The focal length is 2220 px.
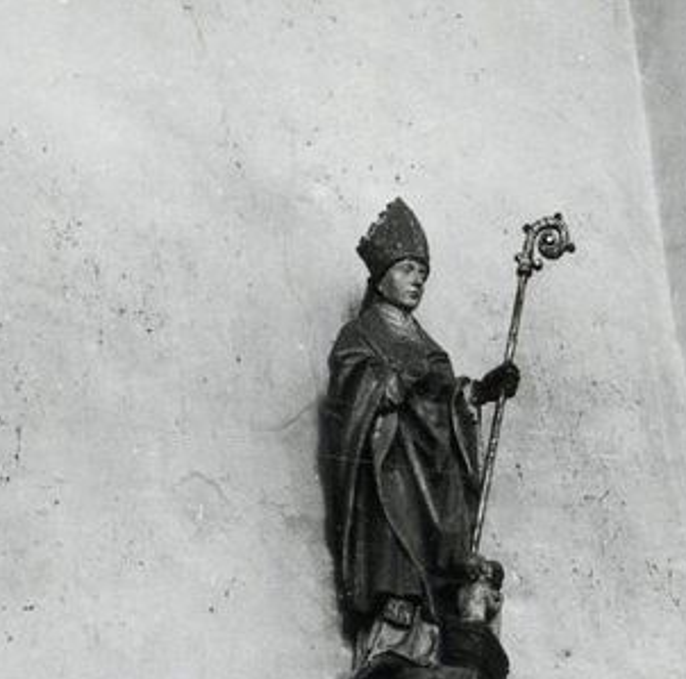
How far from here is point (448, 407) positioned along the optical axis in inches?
235

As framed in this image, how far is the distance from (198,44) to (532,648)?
1.99m

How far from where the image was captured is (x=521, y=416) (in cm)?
652

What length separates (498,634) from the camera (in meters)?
6.08

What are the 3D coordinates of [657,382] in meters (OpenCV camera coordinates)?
(0.97, 0.13, 6.85)

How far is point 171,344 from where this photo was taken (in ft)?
19.5

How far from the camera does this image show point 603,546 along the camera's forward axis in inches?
253

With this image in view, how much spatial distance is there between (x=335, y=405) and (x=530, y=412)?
32.7 inches

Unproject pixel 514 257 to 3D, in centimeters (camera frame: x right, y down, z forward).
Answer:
(51, -24, 663)

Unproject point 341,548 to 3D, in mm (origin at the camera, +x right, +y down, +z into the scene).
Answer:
(-3, 552, 5844)

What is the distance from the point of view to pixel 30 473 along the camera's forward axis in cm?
551

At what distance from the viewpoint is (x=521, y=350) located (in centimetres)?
664

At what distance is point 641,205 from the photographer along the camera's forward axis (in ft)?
23.5

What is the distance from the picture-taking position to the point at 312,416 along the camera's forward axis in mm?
6108
